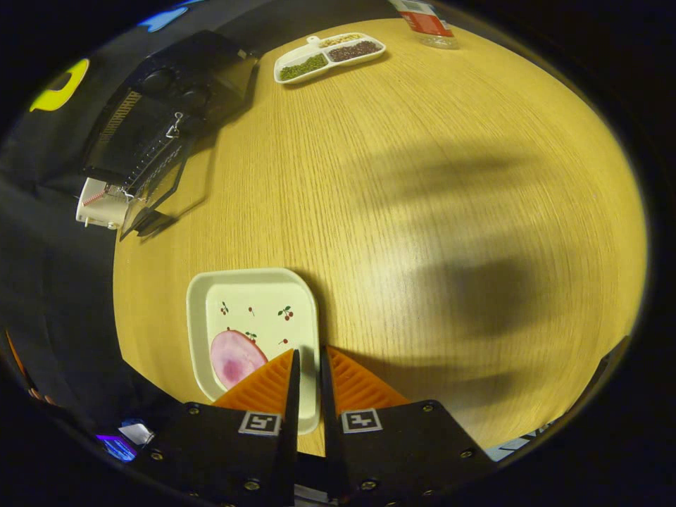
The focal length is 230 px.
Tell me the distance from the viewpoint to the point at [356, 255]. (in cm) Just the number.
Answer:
15.1
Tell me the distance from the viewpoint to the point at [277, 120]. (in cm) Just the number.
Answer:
20.3
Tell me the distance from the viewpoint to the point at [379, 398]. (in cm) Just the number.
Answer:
8.4
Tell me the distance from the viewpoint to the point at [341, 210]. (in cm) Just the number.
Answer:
16.0
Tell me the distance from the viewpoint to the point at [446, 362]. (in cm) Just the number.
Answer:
11.7
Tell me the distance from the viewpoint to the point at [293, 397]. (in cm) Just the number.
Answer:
8.5
